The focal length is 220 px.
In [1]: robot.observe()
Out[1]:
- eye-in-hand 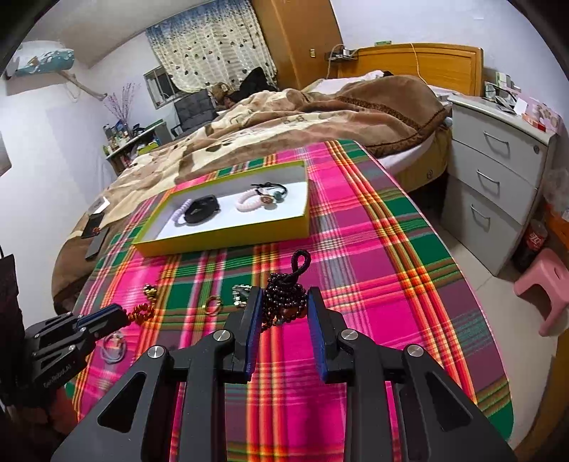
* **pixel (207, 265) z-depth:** 263 mm.
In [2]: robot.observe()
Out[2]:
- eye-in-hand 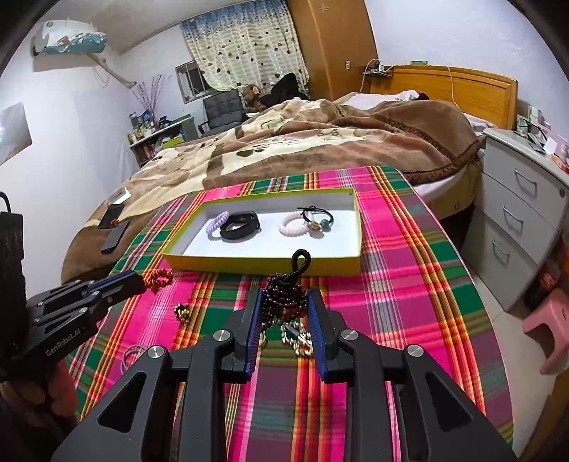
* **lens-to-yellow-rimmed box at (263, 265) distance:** 256 mm.
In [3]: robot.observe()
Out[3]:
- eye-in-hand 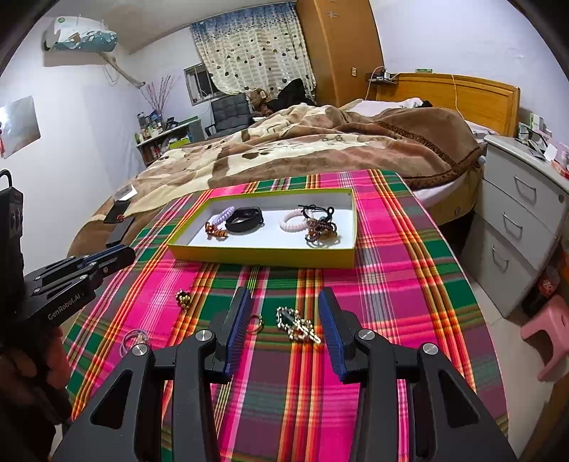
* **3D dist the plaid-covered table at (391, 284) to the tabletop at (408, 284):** 22 mm.
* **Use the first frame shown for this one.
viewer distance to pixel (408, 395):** 47 mm.
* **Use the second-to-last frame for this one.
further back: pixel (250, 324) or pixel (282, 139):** Pixel (282, 139).
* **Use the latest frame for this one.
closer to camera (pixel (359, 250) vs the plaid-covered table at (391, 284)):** The plaid-covered table at (391, 284).
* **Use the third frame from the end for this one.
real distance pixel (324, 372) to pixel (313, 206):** 251 mm.
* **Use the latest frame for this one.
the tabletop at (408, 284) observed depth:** 213 mm.
